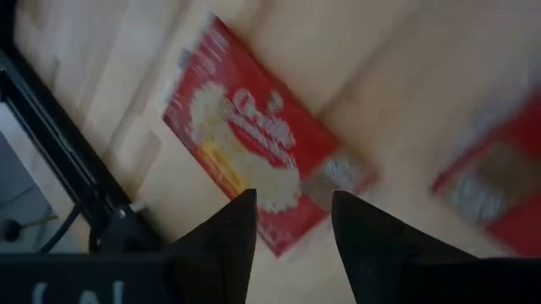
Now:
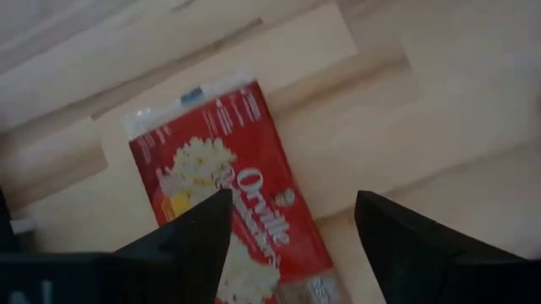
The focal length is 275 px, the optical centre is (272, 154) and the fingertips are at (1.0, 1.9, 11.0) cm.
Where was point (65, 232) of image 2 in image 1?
[163, 202]
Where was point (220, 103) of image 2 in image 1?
[199, 53]
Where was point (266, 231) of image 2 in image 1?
[275, 140]
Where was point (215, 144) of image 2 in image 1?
[209, 87]
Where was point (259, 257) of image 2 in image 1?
[278, 164]
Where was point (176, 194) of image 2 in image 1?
[202, 140]
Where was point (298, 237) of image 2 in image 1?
[299, 133]
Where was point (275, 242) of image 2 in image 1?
[286, 147]
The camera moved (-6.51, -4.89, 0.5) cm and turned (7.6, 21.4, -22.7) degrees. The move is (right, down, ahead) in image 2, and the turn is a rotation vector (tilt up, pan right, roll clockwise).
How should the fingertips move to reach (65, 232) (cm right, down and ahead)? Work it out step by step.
Match in image 1: (163, 202)
Lens distortion: small
With the camera's turn undone = (163, 202) rotated by (-7.6, -21.4, 22.7) degrees = (-11, 174)
Shift in x = -11 - 65 = -76 px
Pixels from centre = -11 - 272 = -283 px
Depth = (focal length × move right - pixels from centre × move ahead) / shift = (275 × (-6.51) - (-283) × 0.5) / (-76) = (-1790.25 - (-141.5)) / (-76) = -1648.75 / (-76) = 21.7 cm
Right of the camera ≈ -16.6 cm
Down from the camera ≈ 6.3 cm
From the fingertips = (right, down, depth) - fingertips = (-16.6, 6.3, 21.7) - (1.0, 1.9, 11.0) = (-17.6, 4.4, 10.7) cm
Would the fingertips close on that exact spot? no
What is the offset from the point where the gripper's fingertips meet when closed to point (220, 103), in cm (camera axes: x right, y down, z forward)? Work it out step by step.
Match in image 1: (199, 53)
Lens distortion: small
With the camera's turn undone = (199, 53) rotated by (-7.6, -21.4, 22.7) degrees = (127, 36)
Shift in x = 127 - 220 = -93 px
Pixels from centre = 127 - 272 = -145 px
Depth = (focal length × move right - pixels from centre × move ahead) / shift = (275 × (-6.51) - (-145) × 0.5) / (-93) = (-1790.25 - (-72.5)) / (-93) = -1717.75 / (-93) = 18.5 cm
Right of the camera = (x - centre x) × depth / focal length = (220 - 272) × 18.5 / 275 = -3.5 cm
Down from the camera = (y - centre y) × depth / focal length = (103 - 154) × 18.5 / 275 = -3.4 cm
From the fingertips = (right, down, depth) - fingertips = (-3.5, -3.4, 18.5) - (1.0, 1.9, 11.0) = (-4.5, -5.3, 7.5) cm
Would the fingertips close on that exact spot? no
